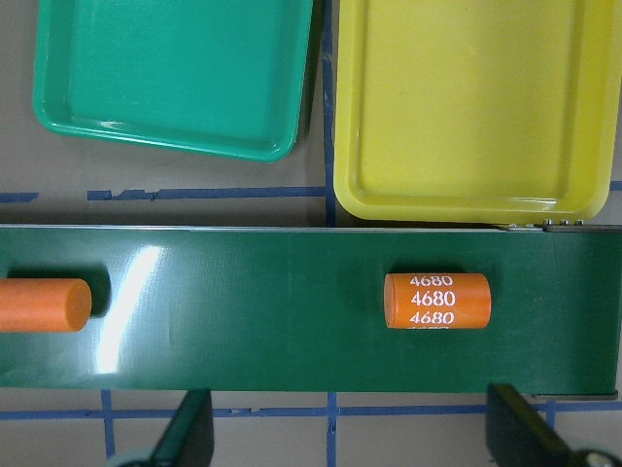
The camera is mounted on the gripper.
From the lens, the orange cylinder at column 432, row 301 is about 37 cm away.
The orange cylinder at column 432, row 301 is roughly 5 cm across.
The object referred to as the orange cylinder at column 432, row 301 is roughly 9 cm long.
